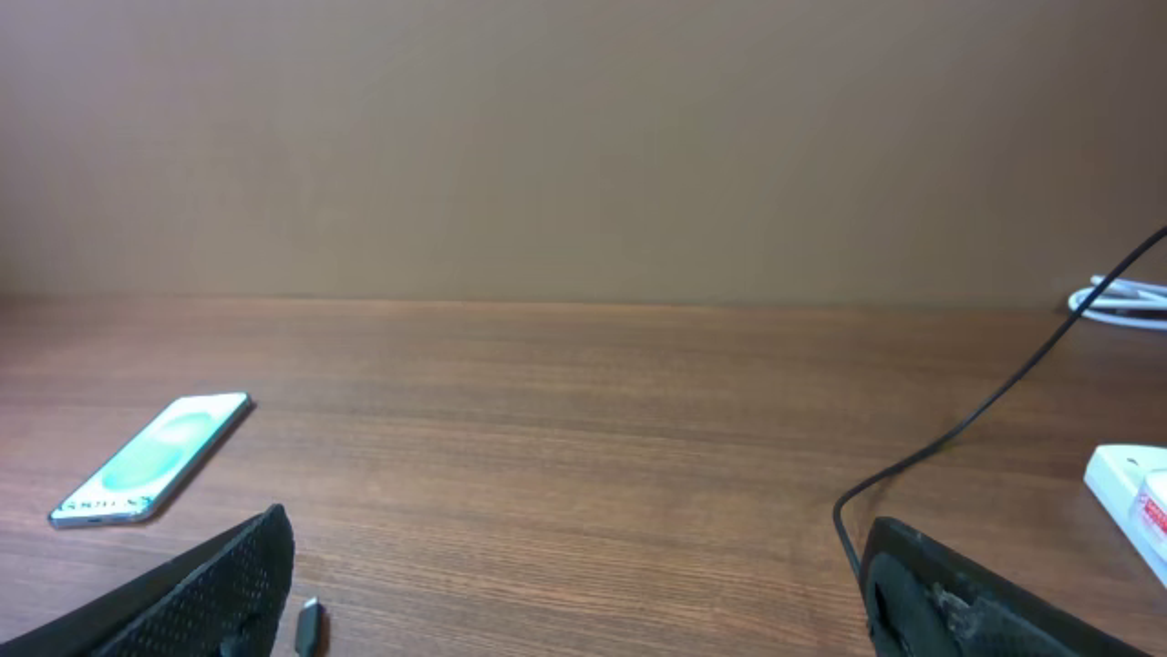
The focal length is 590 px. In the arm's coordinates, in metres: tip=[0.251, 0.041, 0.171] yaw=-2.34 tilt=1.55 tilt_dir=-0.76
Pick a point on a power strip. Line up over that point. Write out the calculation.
Power strip: at (1120, 466)
Going straight down, the gripper lands: below the image
Error right in the image ≈ 0.277 m
Error up in the image ≈ 0.182 m
Image right, in the arm's axes = (cos(yaw), sin(yaw)) = (cos(-2.34), sin(-2.34)) = (-0.696, -0.718)
Image up, in the arm's axes = (-sin(yaw), cos(yaw)) = (0.718, -0.696)
Move = error right × image right + error up × image up = 0.277 × (-0.696, -0.718) + 0.182 × (0.718, -0.696) = (-0.062, -0.326) m
Goal = tip + move = (0.251, 0.041) + (-0.062, -0.326) = (0.189, -0.285) m
Distance to move = √((-0.062)² + (-0.326)²) = 0.332 m
Lined up already (within 0.02 m)? 0.332 ≥ 0.02, so no
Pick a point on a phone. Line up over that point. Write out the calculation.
Phone: at (132, 486)
Going straight down, the gripper lands: below the image
Error right in the image ≈ -0.319 m
Error up in the image ≈ 0.238 m
Image right, in the arm's axes = (cos(yaw), sin(yaw)) = (cos(-2.34), sin(-2.34)) = (-0.696, -0.718)
Image up, in the arm's axes = (-sin(yaw), cos(yaw)) = (0.718, -0.696)
Move = error right × image right + error up × image up = -0.319 × (-0.696, -0.718) + 0.238 × (0.718, -0.696) = (0.393, 0.063) m
Goal = tip + move = (0.251, 0.041) + (0.393, 0.063) = (0.644, 0.104) m
Distance to move = √(0.393² + 0.063²) = 0.398 m
Lined up already (within 0.02 m)? 0.398 ≥ 0.02, so no
